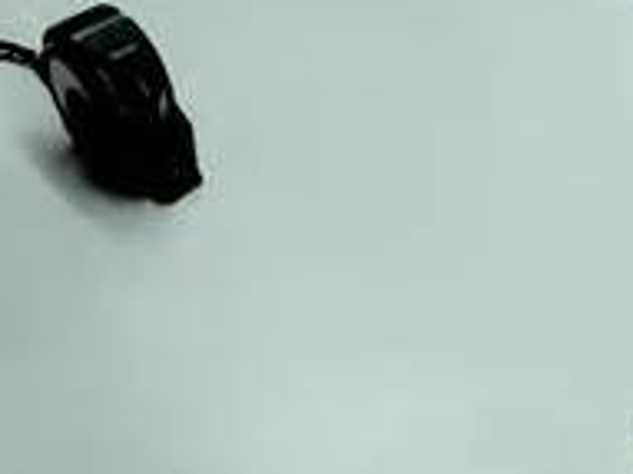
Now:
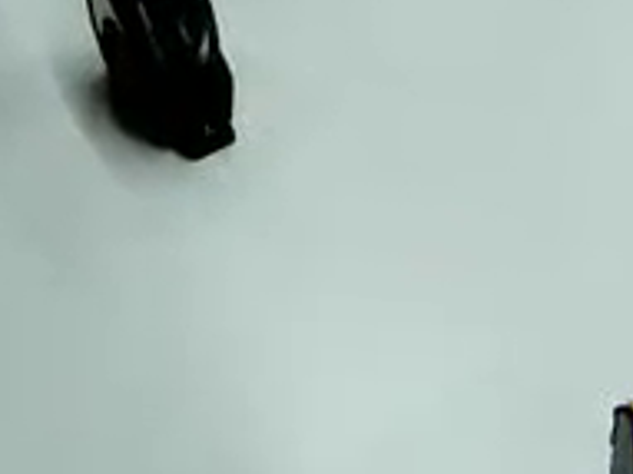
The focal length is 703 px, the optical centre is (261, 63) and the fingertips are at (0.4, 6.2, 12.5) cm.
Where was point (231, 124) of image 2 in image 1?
[197, 167]
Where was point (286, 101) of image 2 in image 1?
[240, 142]
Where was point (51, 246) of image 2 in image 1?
[53, 300]
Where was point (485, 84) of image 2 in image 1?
[415, 98]
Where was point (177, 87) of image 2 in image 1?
[143, 141]
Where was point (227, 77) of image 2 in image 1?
[186, 126]
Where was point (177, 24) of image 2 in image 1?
[137, 82]
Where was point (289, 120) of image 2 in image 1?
[246, 159]
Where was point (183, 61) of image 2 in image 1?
[146, 116]
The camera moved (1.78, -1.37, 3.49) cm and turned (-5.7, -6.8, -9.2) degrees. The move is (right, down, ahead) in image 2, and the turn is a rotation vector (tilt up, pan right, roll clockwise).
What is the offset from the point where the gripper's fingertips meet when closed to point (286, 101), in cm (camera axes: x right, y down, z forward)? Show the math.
In image 1: (240, 142)
Lens distortion: small
Without the rotation = (240, 142) rotated by (5.7, 6.8, 9.2) degrees = (316, 74)
Shift in x = 316 - 286 = 30 px
Pixels from centre = 316 - 261 = 55 px
Depth = (focal length * move right - pixels from centre * move ahead) / shift = (703 * 1.78 - 55 * 3.49) / 30 = (1251.34 - 191.95) / 30 = 1059.39 / 30 = 35.3 cm
Right of the camera = (x - centre x) * depth / focal length = (286 - 261) * 35.3 / 703 = 1.3 cm
Down from the camera = (y - centre y) * depth / focal length = (101 - 63) * 35.3 / 703 = 1.9 cm
From the fingertips = (right, down, depth) - fingertips = (1.3, 1.9, 35.3) - (0.4, 6.2, 12.5) = (0.9, -4.3, 22.8) cm
Between the fingers? no
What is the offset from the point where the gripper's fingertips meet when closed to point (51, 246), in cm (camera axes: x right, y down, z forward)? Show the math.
In image 1: (53, 300)
Lens distortion: too large to triangulate
Depth by eye ~ 28.5 cm
Right of the camera ~ -9.0 cm
Down from the camera ~ 7.9 cm
From the fingertips = (right, down, depth) - fingertips = (-9.0, 7.9, 28.5) - (0.4, 6.2, 12.5) = (-9.4, 1.7, 16.0) cm
Between the fingers? no
